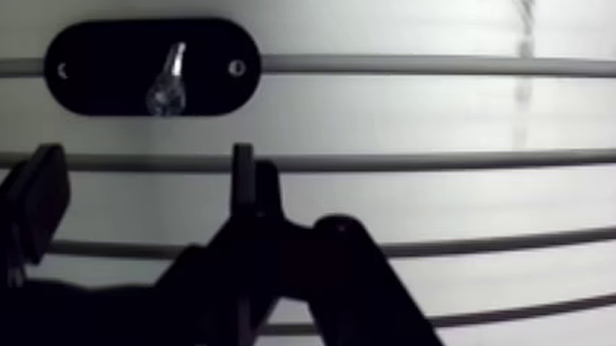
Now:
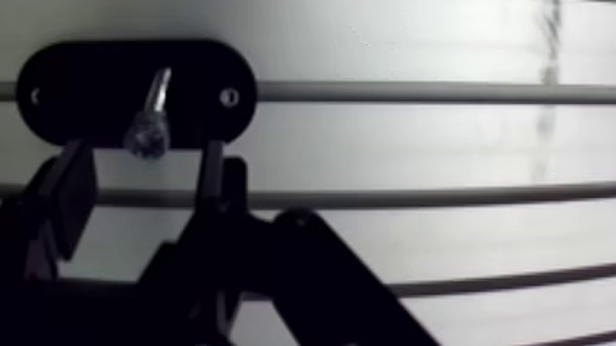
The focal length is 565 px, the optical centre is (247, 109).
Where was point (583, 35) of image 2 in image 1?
[555, 13]
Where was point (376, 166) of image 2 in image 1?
[369, 132]
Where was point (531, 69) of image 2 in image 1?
[508, 44]
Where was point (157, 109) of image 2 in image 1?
[175, 75]
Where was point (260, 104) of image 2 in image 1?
[264, 75]
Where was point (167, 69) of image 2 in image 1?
[182, 44]
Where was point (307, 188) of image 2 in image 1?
[306, 152]
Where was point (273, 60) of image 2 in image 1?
[276, 36]
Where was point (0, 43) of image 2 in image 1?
[29, 23]
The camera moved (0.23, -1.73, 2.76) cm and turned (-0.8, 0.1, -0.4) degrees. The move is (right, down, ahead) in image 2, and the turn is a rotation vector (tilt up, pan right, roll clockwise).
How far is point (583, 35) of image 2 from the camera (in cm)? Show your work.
Match in image 1: (555, 13)
Lens distortion: too large to triangulate
Depth ~ 22.6 cm
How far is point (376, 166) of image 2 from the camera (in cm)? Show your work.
Match in image 1: (369, 132)
Lens distortion: small
Corrected for the turn = (369, 132) rotated by (0.8, -0.1, 0.4) degrees = (368, 125)
Parallax in y = 125 - 166 = -41 px
Pixels from centre = 125 - 109 = 16 px
Depth = (focal length * move down - pixels from centre * move ahead) / parallax = (565 * (-1.73) - 16 * 2.76) / (-41) = (-977.45 - 44.16) / (-41) = -1021.61 / (-41) = 24.9 cm
